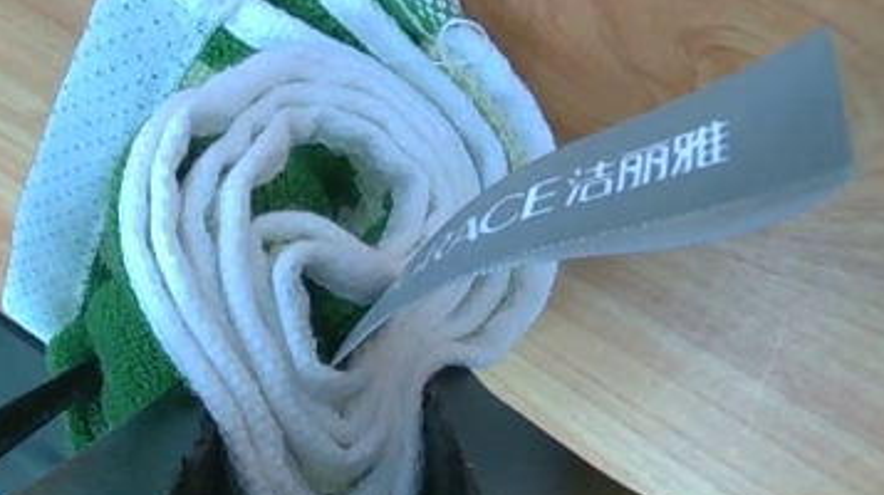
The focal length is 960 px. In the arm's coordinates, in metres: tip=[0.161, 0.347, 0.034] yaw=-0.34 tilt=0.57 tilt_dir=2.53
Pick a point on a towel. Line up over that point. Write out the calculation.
Towel: at (281, 107)
Going straight down, the gripper lands at: (400, 256)
Error right in the picture: about -0.006 m
Error up in the picture: about 0.042 m
Picture right, in the arm's axes = (cos(yaw), sin(yaw)) = (cos(-0.34), sin(-0.34)) = (0.943, -0.333)
Picture up, in the arm's axes = (-sin(yaw), cos(yaw)) = (0.333, 0.943)
Move = error right * picture right + error up * picture up = -0.006 * (0.943, -0.333) + 0.042 * (0.333, 0.943) = (0.008, 0.042) m
Target = tip + move = (0.161, 0.347) + (0.008, 0.042) = (0.169, 0.389) m
Distance to move = sqrt(0.008^2 + 0.042^2) = 0.043 m
Lined up to begin with (within 0.02 m)? 0.043 >= 0.02, so no
